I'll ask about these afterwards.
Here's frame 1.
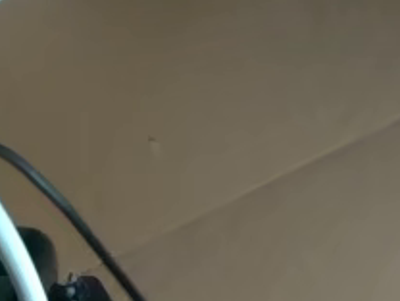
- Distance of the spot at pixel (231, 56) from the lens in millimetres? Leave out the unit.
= 834
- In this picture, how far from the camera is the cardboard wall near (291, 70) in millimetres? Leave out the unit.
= 825
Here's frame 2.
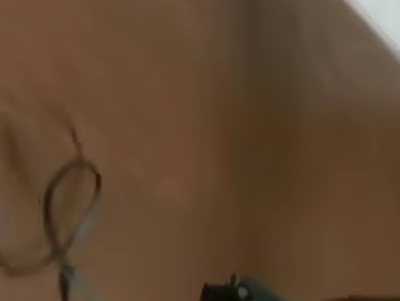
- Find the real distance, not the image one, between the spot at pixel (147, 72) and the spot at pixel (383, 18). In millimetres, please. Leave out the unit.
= 444
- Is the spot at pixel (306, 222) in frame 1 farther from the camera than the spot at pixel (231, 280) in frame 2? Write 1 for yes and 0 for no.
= 1
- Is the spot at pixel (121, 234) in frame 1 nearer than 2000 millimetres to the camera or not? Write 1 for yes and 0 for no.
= 1
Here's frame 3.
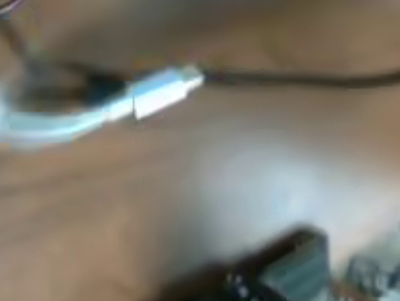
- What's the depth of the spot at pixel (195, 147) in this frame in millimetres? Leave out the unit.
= 545
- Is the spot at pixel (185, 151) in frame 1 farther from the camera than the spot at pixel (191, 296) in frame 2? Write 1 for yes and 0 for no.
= 1
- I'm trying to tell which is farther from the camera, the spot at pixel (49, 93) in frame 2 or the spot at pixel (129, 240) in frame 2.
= spot at pixel (129, 240) in frame 2
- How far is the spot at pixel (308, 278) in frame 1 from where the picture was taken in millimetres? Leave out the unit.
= 840
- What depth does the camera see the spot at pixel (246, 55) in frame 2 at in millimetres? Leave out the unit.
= 725
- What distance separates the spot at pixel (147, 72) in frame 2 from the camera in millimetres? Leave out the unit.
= 600
